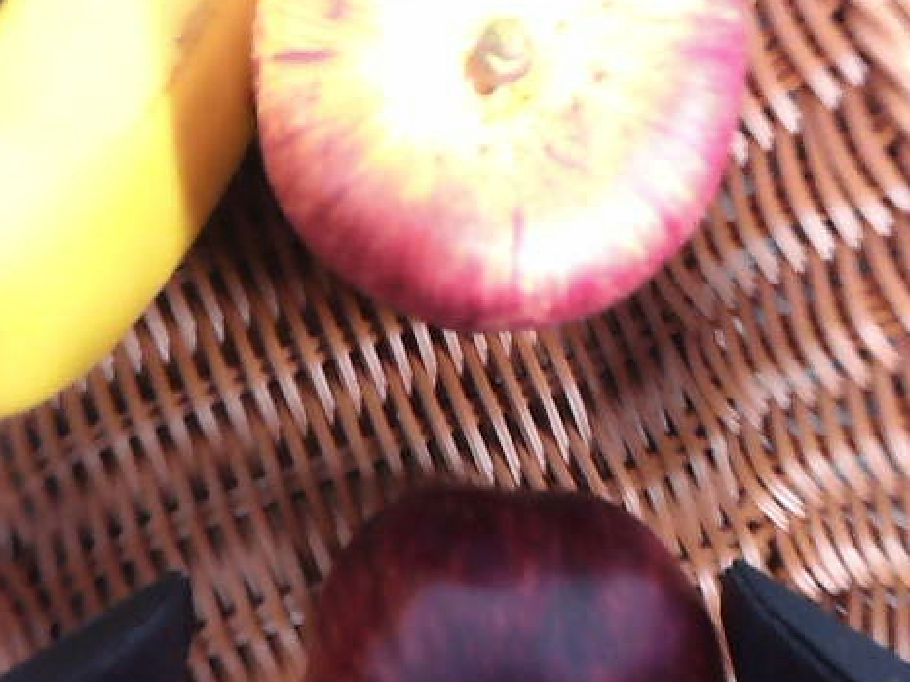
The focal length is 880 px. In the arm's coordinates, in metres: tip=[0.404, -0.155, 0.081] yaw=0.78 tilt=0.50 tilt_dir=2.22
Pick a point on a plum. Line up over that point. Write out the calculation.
Plum: at (507, 669)
Spot straight below the gripper: (467, 592)
Offset right in the picture ≈ 0.004 m
Offset up in the picture ≈ -0.008 m
Picture right, in the arm's axes = (cos(yaw), sin(yaw)) = (cos(0.78), sin(0.78)) = (0.711, 0.703)
Picture up, in the arm's axes = (-sin(yaw), cos(yaw)) = (-0.703, 0.711)
Move = offset right × picture right + offset up × picture up = 0.004 × (0.711, 0.703) + (-0.008) × (-0.703, 0.711) = (0.008, -0.003) m
Target = tip + move = (0.404, -0.155) + (0.008, -0.003) = (0.412, -0.158) m
Distance to move = √(0.008² + (-0.003)²) = 0.009 m
Lined up already (within 0.02 m)? 0.009 < 0.02, so yes
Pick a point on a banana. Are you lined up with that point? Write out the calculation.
Banana: at (36, 186)
Spot straight below the gripper: (467, 592)
Offset right in the picture ≈ -0.053 m
Offset up in the picture ≈ 0.051 m
Picture right, in the arm's axes = (cos(yaw), sin(yaw)) = (cos(0.78), sin(0.78)) = (0.711, 0.703)
Picture up, in the arm's axes = (-sin(yaw), cos(yaw)) = (-0.703, 0.711)
Move = offset right × picture right + offset up × picture up = -0.053 × (0.711, 0.703) + 0.051 × (-0.703, 0.711) = (-0.074, -0.001) m
Target = tip + move = (0.404, -0.155) + (-0.074, -0.001) = (0.330, -0.156) m
Distance to move = √((-0.074)² + (-0.001)²) = 0.074 m
Lined up (within 0.02 m)? 0.074 ≥ 0.02, so no
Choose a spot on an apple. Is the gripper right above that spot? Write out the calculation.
Apple: at (495, 106)
Spot straight below the gripper: (467, 592)
Offset right in the picture ≈ 0.003 m
Offset up in the picture ≈ 0.063 m
Picture right, in the arm's axes = (cos(yaw), sin(yaw)) = (cos(0.78), sin(0.78)) = (0.711, 0.703)
Picture up, in the arm's axes = (-sin(yaw), cos(yaw)) = (-0.703, 0.711)
Move = offset right × picture right + offset up × picture up = 0.003 × (0.711, 0.703) + 0.063 × (-0.703, 0.711) = (-0.042, 0.047) m
Target = tip + move = (0.404, -0.155) + (-0.042, 0.047) = (0.362, -0.108) m
Distance to move = √((-0.042)² + 0.047²) = 0.063 m
Lined up (within 0.02 m)? 0.063 ≥ 0.02, so no
